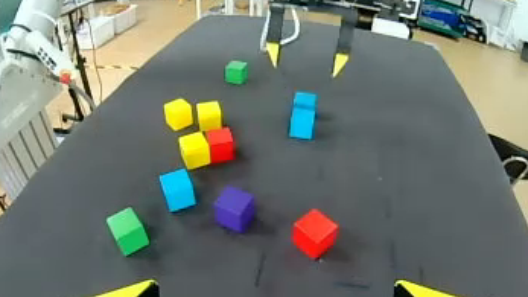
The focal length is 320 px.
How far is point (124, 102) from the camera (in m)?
0.488
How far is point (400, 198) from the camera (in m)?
0.361
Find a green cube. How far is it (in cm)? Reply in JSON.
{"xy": [128, 230], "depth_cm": 27.0}
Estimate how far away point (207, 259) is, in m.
0.290
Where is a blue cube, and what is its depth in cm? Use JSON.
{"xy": [178, 188], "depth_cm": 31.8}
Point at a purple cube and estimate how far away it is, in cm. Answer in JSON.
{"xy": [236, 206], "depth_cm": 30.4}
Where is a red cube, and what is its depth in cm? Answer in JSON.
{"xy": [314, 233], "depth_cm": 29.0}
